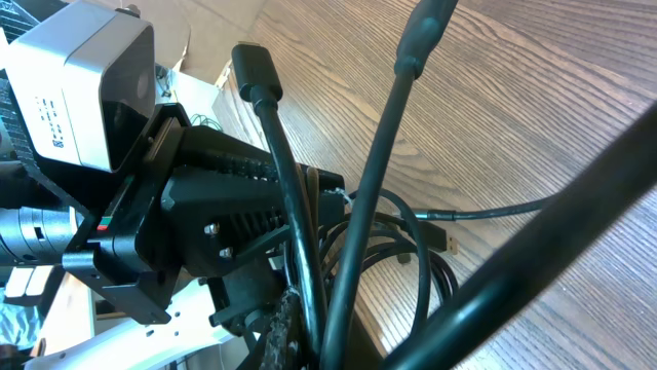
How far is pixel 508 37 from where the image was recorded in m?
0.352

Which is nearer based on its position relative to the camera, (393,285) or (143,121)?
(143,121)

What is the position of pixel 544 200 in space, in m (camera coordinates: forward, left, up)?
(0.307, -0.204, -0.017)

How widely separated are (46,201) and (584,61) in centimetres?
41.5

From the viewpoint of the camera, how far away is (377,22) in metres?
0.485

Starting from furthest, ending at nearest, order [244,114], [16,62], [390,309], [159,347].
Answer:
[244,114] > [390,309] > [159,347] > [16,62]

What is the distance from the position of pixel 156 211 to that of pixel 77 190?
33 mm

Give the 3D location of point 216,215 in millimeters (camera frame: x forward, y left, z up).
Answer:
(144, 47, -14)

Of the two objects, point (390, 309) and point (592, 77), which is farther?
point (390, 309)

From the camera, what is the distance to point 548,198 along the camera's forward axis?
305mm

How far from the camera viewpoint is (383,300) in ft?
1.341

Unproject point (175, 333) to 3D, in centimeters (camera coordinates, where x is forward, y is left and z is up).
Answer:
(33.4, 15.2, -15.2)

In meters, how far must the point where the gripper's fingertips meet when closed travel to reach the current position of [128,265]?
0.083

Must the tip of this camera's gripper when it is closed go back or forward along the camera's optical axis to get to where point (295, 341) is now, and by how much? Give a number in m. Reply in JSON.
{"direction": "back", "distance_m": 0.031}

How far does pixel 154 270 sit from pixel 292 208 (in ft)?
0.239

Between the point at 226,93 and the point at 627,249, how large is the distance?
741mm

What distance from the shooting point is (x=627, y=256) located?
0.863 feet

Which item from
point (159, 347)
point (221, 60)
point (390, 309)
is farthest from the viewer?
point (221, 60)

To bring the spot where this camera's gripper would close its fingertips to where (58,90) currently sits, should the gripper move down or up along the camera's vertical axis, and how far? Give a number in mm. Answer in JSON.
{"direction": "up", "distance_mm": 62}

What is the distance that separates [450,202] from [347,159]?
165 mm

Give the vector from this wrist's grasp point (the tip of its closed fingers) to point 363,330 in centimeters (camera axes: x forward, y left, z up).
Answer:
(31.6, -4.8, -14.7)

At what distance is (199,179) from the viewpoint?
143 millimetres

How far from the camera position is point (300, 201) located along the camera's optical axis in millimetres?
100

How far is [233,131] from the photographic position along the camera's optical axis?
0.722 m

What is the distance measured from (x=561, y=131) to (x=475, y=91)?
0.096 m

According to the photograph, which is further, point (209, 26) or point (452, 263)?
point (209, 26)

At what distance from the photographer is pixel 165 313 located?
0.153 m
